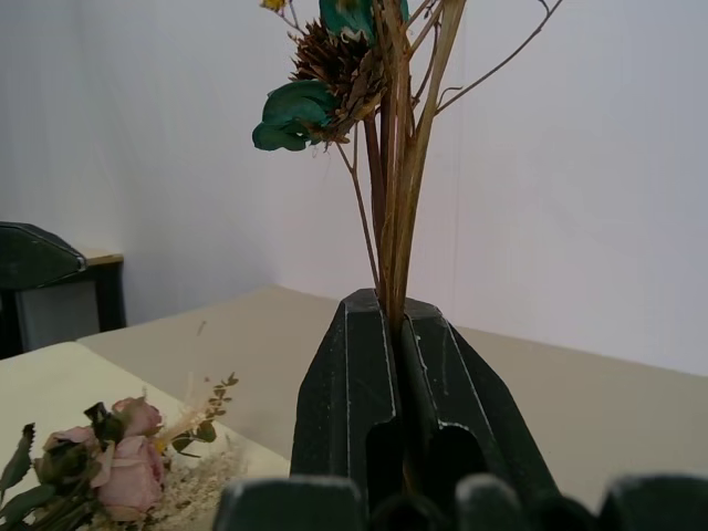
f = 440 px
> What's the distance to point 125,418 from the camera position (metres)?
0.267 metres
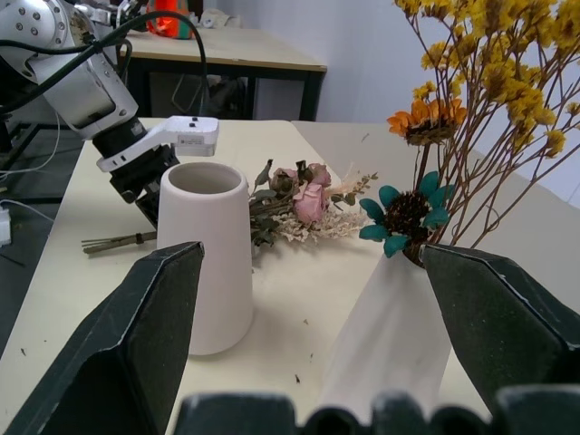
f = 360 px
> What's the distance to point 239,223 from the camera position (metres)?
0.251 metres
